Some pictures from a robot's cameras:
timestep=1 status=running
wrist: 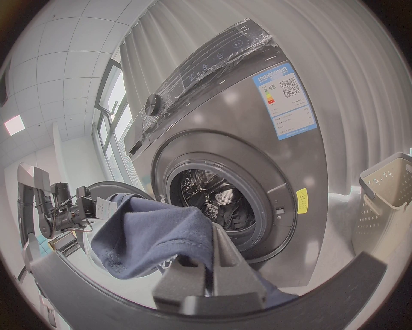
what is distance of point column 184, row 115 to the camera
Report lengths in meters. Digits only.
0.225
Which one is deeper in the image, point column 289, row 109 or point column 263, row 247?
point column 263, row 247
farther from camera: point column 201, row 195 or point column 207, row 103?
point column 201, row 195
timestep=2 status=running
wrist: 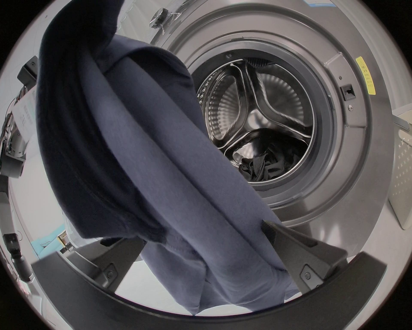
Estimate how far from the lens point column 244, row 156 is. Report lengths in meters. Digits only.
0.498
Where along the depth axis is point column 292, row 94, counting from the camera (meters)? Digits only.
0.294
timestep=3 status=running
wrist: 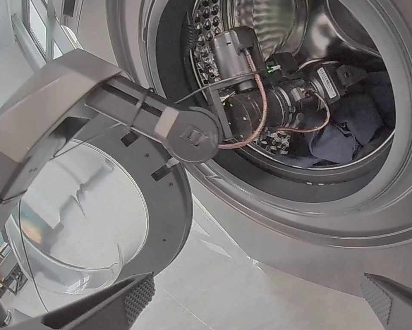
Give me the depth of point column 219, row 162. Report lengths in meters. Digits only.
0.361
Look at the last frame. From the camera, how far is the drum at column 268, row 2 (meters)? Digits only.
0.383
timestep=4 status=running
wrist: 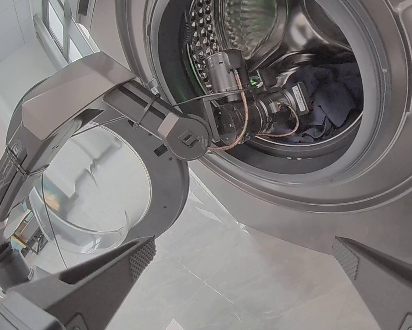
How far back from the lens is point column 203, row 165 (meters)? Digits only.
0.447
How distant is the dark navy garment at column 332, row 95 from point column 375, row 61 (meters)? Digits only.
0.213
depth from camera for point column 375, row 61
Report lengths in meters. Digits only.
0.091
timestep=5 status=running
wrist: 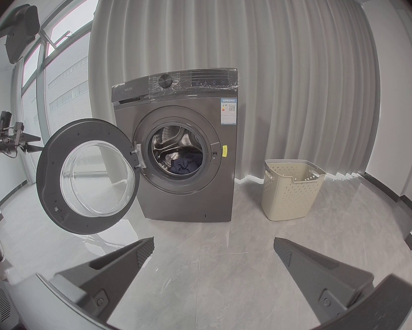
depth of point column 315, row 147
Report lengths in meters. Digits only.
1.070
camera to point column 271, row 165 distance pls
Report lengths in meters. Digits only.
0.833
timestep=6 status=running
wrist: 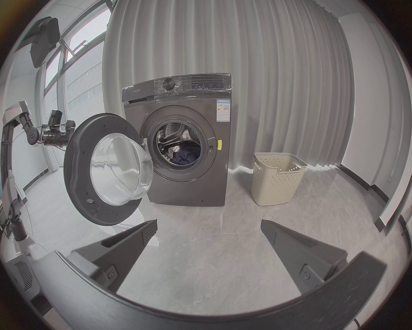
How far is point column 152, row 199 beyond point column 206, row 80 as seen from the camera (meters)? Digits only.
0.357
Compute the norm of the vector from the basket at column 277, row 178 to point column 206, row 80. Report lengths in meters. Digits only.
0.704
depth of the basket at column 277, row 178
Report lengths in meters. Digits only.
0.652
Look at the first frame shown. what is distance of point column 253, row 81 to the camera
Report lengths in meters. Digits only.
0.143
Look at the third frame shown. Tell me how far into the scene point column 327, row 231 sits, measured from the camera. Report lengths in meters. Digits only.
0.279
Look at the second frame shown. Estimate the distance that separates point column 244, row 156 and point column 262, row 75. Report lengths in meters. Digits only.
0.349
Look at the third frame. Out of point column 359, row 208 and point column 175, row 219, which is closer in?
point column 359, row 208
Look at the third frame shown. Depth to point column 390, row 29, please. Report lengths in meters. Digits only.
0.089
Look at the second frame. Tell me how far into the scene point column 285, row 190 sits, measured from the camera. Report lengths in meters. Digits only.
0.180
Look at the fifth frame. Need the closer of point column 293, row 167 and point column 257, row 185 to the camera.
point column 293, row 167
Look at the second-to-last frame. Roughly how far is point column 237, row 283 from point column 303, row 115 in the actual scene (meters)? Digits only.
1.378
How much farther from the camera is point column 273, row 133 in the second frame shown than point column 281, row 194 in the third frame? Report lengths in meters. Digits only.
0.071
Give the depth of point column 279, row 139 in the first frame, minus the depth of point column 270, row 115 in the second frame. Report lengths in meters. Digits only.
-0.205
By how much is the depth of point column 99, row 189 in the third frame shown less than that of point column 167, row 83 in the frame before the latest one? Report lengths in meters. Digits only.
0.091
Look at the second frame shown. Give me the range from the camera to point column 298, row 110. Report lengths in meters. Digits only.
0.305
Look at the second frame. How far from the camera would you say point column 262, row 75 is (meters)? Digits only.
0.322
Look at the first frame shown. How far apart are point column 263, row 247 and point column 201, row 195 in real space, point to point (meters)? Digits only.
0.446
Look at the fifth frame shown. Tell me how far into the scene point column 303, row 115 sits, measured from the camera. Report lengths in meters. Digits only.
0.985
